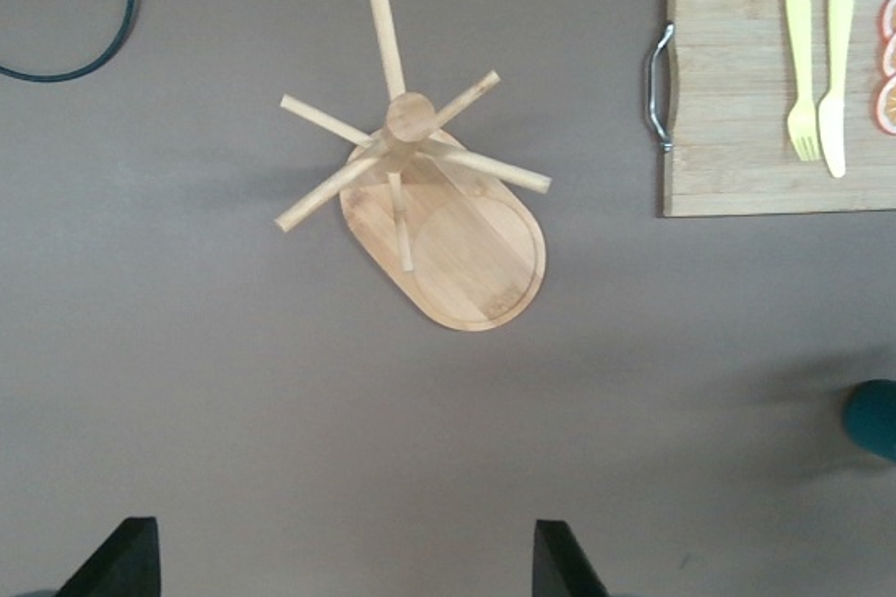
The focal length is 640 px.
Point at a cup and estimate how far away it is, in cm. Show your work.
Pixel: (882, 417)
Opposite edges: (873, 379), (873, 455)
Span in the image = 455 - 379 = 76 px
Physical span ≈ 7.5 cm
Distance = focal length · physical span / span in the image = 640 · 7.5 / 76 = 63.2 cm
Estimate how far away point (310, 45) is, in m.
0.582
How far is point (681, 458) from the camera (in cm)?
65.0
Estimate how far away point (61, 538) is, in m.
0.634
